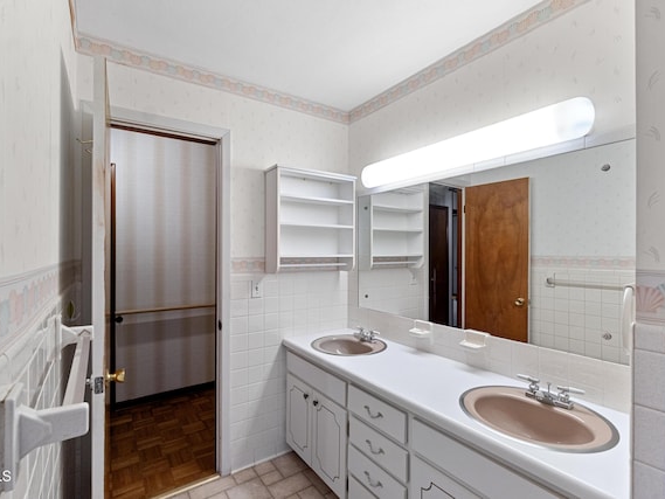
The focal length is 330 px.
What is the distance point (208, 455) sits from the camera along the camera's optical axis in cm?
222

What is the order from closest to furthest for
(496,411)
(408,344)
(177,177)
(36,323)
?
(36,323) < (496,411) < (408,344) < (177,177)

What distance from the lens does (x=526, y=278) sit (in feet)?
5.03

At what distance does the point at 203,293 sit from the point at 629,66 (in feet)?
10.3

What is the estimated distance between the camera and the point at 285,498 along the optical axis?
6.09 feet

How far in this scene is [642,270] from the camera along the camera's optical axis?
2.59 feet

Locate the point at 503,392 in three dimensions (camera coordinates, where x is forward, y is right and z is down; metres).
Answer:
(1.40, 0.71, 0.59)

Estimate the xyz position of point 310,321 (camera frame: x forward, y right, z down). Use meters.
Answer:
(2.36, -0.16, 0.52)

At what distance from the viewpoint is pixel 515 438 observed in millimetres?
1065

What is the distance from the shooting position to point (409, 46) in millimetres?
1774

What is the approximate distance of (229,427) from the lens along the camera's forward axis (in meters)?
2.05

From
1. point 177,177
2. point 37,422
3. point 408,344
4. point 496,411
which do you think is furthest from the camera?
point 177,177

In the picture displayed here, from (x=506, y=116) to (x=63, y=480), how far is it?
2476 mm

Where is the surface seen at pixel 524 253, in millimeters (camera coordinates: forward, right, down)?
(1543, 873, 16)

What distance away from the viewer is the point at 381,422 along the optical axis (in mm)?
1468

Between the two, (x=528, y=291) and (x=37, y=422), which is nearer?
(x=37, y=422)

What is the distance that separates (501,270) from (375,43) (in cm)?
133

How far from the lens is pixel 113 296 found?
269cm

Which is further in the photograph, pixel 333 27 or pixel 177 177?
pixel 177 177

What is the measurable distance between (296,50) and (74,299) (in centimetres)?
169

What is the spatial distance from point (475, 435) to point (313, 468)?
122 centimetres

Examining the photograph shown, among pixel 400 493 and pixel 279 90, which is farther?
pixel 279 90

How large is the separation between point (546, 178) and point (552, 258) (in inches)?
13.7
